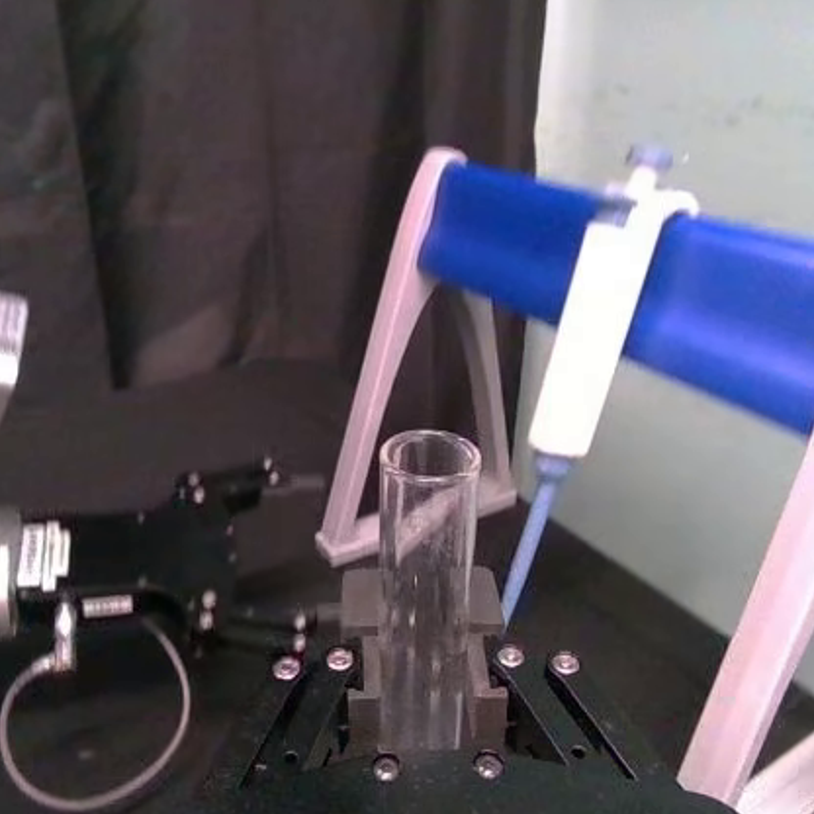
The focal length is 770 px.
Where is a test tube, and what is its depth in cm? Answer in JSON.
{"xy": [427, 709], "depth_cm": 14.5}
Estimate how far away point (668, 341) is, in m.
0.333
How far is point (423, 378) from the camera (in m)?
0.977
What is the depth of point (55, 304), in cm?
70.4
